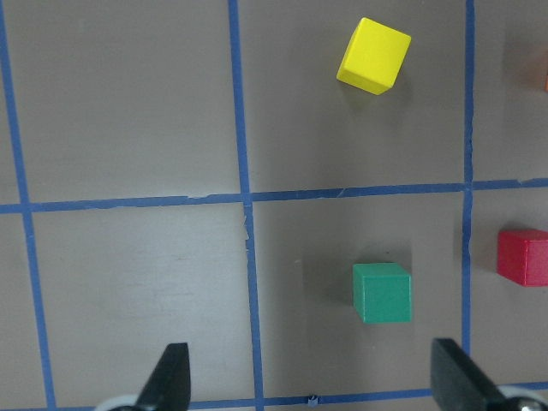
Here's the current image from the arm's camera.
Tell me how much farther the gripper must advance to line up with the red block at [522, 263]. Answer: about 0.242 metres
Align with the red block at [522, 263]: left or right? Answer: right
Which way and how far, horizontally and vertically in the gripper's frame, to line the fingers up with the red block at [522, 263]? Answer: right by 0.235 metres; down by 0.027 metres
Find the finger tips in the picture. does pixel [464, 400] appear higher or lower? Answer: lower
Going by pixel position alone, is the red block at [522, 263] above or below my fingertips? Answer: above
